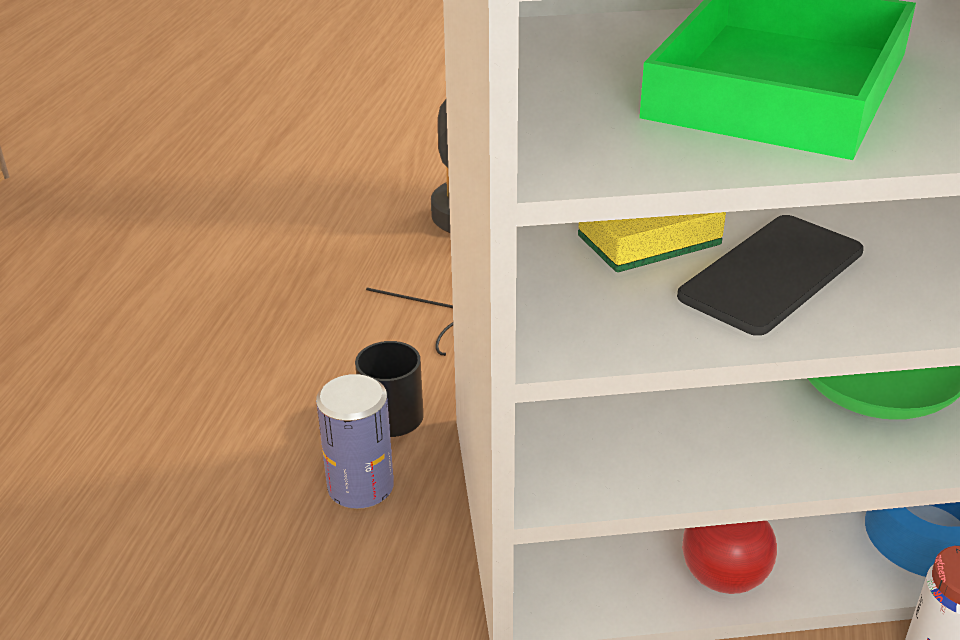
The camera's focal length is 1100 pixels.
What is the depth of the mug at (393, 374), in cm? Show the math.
Actual span: about 9.7 cm
Endpoints: (377, 343), (420, 423)
Apparent span = sqrt((420 - 377)^2 + (423 - 343)^2) = 91 px
Distance from the camera = focal length * actual span / apparent span = 1100 * 9.7 / 91 = 117.3 cm
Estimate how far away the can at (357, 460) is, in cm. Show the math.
Actual span: about 13.2 cm
Endpoints: (349, 375), (362, 508)
Apparent span = sqrt((362 - 349)^2 + (508 - 375)^2) = 134 px
Distance from the camera = focal length * actual span / apparent span = 1100 * 13.2 / 134 = 108.4 cm
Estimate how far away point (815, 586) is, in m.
0.969
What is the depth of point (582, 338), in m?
0.795
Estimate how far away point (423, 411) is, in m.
1.193
